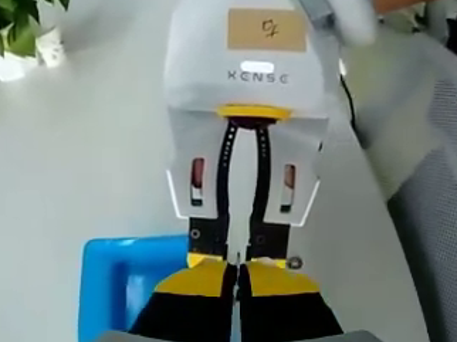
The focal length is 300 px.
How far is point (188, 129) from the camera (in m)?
0.159
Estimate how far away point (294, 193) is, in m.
0.157
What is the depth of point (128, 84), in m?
0.480
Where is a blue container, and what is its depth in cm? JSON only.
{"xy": [122, 271], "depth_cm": 26.2}
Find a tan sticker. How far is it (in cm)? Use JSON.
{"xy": [254, 27], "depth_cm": 9.4}
